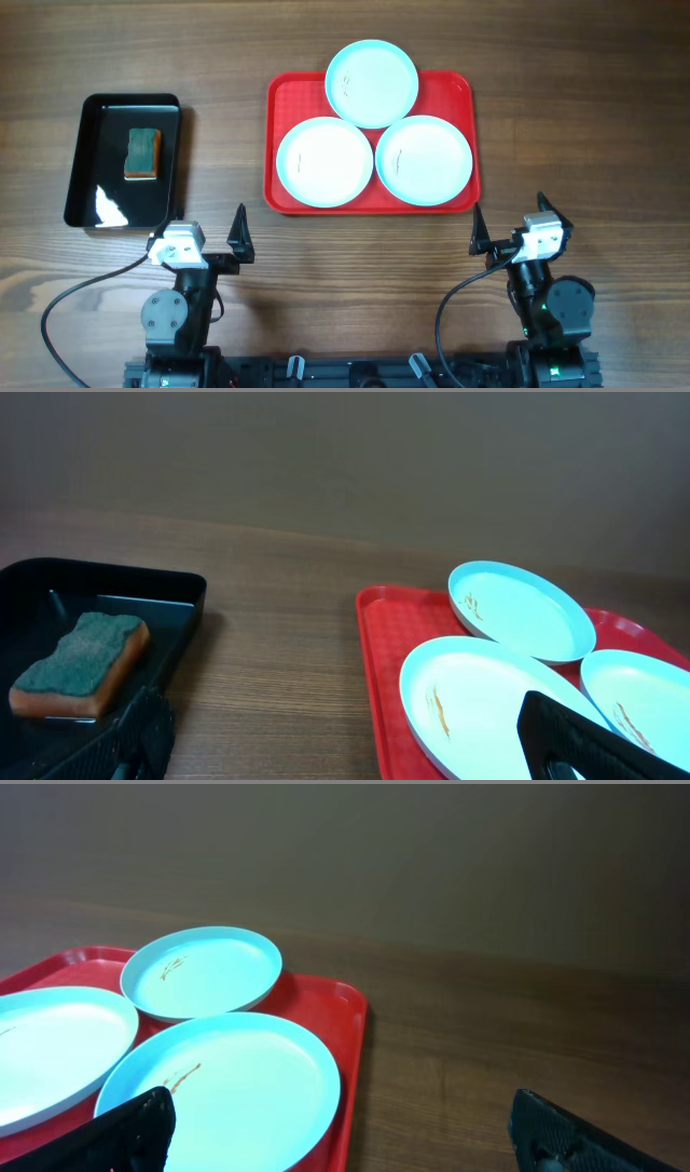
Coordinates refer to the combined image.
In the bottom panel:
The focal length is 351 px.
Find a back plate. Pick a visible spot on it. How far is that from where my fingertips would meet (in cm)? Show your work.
Where the fingertips would meet: at (341, 1104), depth ≈ 9.5 cm
Back plate: at (202, 969), depth ≈ 44.8 cm
Ahead = object depth − fingertip depth = 44.8 − 9.5 = 35.3 cm
Right of the fingertips ≈ -17.9 cm
Down from the fingertips ≈ -4.3 cm
Total distance = √(ahead² + right² + down²) = √(35.3² + (-17.9)² + (-4.3)²) = 39.8 cm
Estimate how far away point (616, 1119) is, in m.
0.31
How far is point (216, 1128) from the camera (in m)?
0.27
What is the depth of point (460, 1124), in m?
0.29
